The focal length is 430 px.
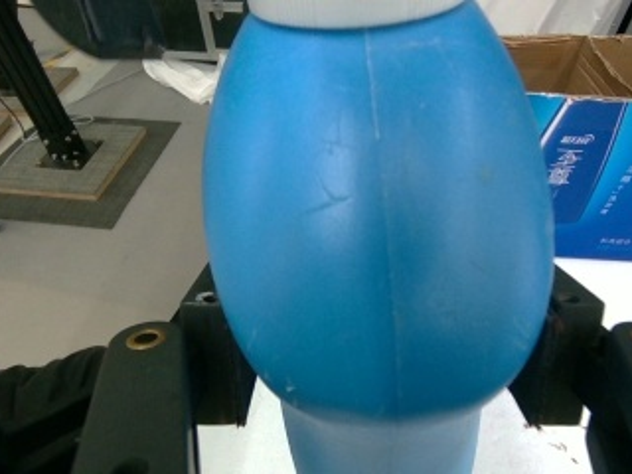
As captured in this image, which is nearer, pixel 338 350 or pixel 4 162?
pixel 338 350

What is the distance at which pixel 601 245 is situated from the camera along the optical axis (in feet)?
1.217

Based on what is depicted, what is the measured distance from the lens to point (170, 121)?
175.3cm

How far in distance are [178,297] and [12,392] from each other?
0.751 metres

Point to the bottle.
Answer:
(378, 216)

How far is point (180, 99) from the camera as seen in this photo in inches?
73.81

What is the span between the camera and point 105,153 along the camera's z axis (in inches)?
61.93

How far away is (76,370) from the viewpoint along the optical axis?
1.468 feet

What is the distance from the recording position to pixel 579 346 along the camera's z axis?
0.237ft

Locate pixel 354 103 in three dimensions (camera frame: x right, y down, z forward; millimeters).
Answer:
(5, -16, 51)

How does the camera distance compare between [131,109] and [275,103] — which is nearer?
[275,103]

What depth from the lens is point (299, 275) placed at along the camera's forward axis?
0.056 m

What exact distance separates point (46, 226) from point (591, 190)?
148.9cm

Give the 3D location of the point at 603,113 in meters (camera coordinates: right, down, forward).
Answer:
(0.192, -0.083, 0.278)

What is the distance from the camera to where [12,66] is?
4.165 ft

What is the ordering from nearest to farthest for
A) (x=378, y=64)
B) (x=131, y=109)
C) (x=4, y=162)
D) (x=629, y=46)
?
(x=378, y=64)
(x=629, y=46)
(x=4, y=162)
(x=131, y=109)

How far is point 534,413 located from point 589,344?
0.70 inches

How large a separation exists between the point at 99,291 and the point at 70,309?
0.082 m
